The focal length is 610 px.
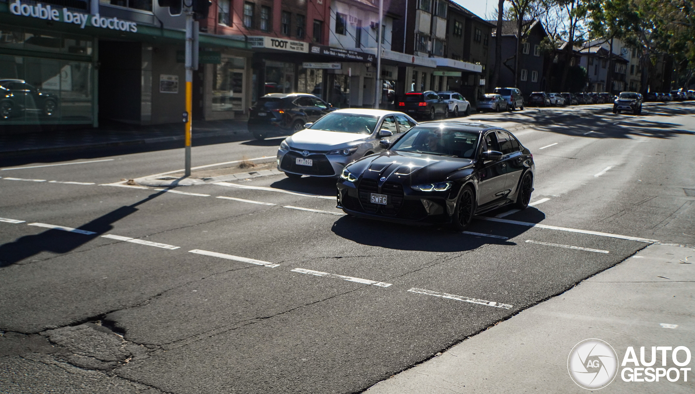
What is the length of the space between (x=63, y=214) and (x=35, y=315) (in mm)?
4338

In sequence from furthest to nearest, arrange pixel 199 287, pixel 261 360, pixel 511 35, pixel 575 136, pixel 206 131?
pixel 511 35
pixel 575 136
pixel 206 131
pixel 199 287
pixel 261 360

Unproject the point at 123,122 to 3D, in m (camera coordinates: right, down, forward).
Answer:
(-9.38, -3.10, 25.59)

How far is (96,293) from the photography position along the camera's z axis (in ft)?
18.3

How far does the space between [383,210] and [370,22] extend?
39.2 meters

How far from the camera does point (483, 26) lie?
68.2m

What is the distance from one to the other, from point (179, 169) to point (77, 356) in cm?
1027

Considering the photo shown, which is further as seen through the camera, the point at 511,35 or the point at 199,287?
the point at 511,35

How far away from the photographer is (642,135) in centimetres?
3028

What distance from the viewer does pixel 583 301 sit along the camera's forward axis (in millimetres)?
5910

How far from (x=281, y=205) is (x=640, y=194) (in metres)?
7.92

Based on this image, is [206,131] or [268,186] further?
[206,131]

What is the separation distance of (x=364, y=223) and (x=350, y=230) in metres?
0.57

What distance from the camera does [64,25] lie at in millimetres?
19656

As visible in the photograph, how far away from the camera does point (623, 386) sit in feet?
13.7

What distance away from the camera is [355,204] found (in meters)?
8.90

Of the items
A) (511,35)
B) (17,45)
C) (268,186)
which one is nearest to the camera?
(268,186)

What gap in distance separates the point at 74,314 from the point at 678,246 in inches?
305

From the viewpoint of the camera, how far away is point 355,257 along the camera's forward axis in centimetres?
723

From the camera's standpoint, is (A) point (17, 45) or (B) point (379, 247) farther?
(A) point (17, 45)

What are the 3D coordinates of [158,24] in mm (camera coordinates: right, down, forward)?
(-7887, -7169, 25406)

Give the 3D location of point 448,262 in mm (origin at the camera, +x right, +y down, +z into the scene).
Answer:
(1191, 767, 7172)

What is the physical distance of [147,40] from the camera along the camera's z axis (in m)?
24.1
